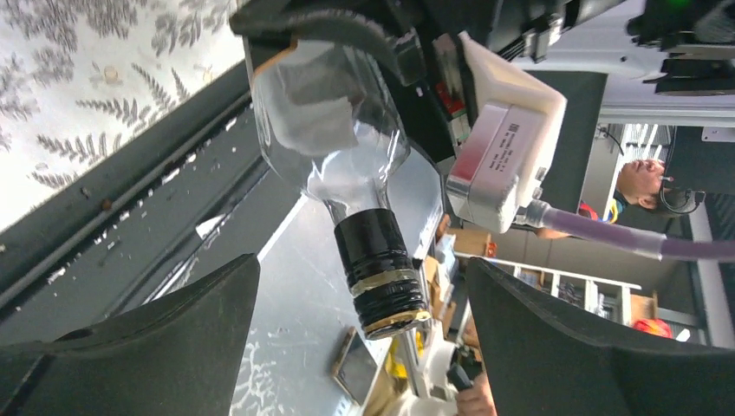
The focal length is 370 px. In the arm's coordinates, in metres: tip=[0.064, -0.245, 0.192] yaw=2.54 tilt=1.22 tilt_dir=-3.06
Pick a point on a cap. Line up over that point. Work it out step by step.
Cap: at (381, 281)
Where the gripper would land: (89, 210)
Offset right in the picture ≈ 0.001 m
Offset up in the picture ≈ -0.009 m
Picture right, in the arm's axes = (cos(yaw), sin(yaw)) = (cos(2.54), sin(2.54)) = (-0.824, 0.566)
Picture up, in the arm's axes = (-sin(yaw), cos(yaw)) = (-0.566, -0.824)
Move = offset right × picture right + offset up × picture up = 0.001 × (-0.824, 0.566) + (-0.009) × (-0.566, -0.824) = (0.004, 0.008) m
Target = tip + move = (0.064, -0.245) + (0.004, 0.008) = (0.068, -0.237) m
Distance to move = √(0.004² + 0.008²) = 0.009 m
Lined up already (within 0.02 m)? 0.009 < 0.02, so yes
